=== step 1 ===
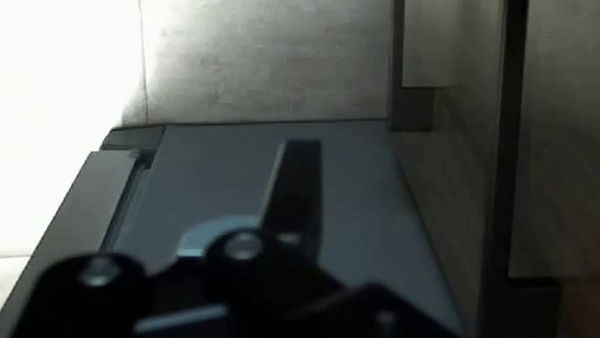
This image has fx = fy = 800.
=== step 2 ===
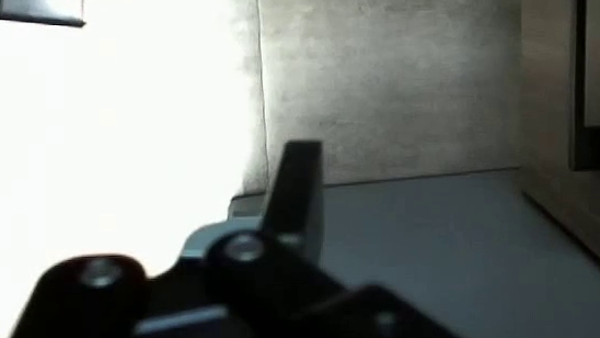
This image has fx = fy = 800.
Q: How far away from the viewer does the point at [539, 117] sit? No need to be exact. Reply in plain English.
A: Roughly 77 centimetres.
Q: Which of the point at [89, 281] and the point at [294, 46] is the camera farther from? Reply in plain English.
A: The point at [294, 46], it's more distant.
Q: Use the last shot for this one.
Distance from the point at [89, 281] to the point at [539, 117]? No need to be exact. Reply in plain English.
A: It's about 71 centimetres.
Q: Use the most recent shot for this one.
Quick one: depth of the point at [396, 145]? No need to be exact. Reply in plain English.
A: 92 centimetres, roughly.
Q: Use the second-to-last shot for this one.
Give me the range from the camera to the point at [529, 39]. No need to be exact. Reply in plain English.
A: Maybe 31 centimetres.
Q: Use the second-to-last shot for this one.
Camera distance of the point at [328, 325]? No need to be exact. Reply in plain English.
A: 9 centimetres.
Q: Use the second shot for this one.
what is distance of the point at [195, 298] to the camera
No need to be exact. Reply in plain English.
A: Somewhere near 12 centimetres.
